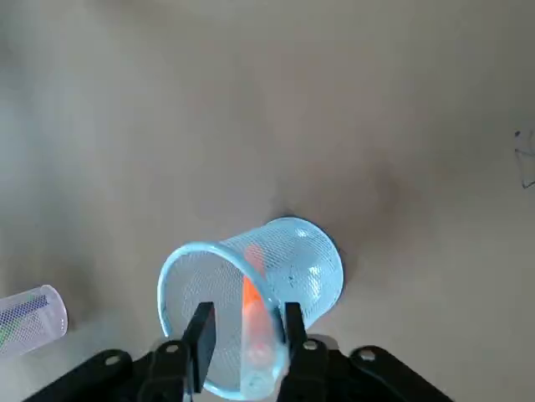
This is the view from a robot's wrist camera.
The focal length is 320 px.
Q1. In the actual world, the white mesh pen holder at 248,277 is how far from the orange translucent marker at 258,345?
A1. approx 1.3 inches

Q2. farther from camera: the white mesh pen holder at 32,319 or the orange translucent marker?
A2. The white mesh pen holder sits farther back.

